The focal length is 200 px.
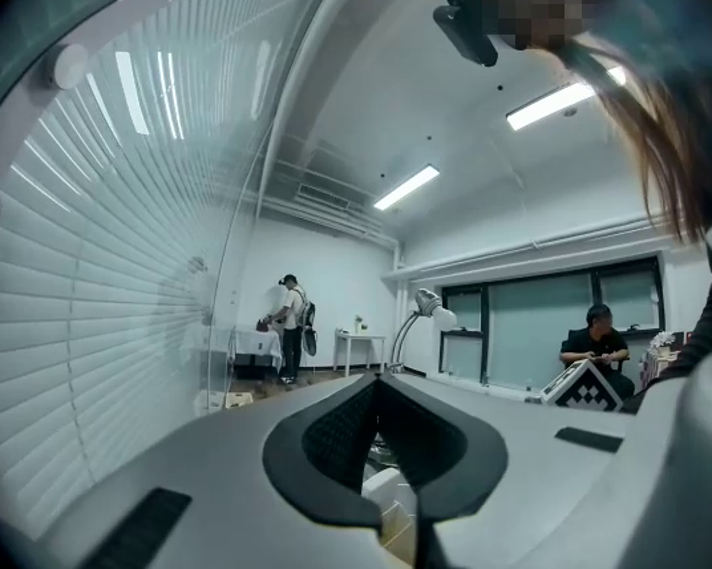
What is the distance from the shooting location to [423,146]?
2371 mm

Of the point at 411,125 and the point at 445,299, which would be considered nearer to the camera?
the point at 411,125

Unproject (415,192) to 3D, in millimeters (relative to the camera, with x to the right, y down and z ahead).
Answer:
(1047, -1675, 3313)

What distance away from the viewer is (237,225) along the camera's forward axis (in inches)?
49.88

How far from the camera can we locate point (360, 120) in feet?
6.902

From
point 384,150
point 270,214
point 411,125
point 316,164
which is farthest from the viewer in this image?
point 270,214

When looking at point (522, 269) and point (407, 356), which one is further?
point (407, 356)

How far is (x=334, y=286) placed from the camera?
12.812 feet

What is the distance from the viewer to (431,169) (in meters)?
2.056

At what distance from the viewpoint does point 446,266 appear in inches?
118.89

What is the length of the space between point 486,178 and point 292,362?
4.280 meters

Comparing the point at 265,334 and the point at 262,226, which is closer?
the point at 265,334

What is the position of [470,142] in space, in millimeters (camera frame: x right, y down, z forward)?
(1495, -1896, 2064)

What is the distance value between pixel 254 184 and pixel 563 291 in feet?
12.769

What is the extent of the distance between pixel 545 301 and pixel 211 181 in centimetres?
363.3

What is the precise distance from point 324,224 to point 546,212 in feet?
11.840

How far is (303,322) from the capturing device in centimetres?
322.4

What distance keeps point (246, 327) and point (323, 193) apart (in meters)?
2.489

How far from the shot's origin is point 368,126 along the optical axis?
7.180ft

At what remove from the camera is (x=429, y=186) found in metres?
3.114

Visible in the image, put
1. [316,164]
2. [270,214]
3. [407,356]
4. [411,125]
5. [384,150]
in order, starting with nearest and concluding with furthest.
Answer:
1. [411,125]
2. [384,150]
3. [316,164]
4. [270,214]
5. [407,356]

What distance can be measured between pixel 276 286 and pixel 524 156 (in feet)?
14.446

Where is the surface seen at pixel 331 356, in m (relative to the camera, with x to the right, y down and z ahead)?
(-0.482, 1.387, 3.748)
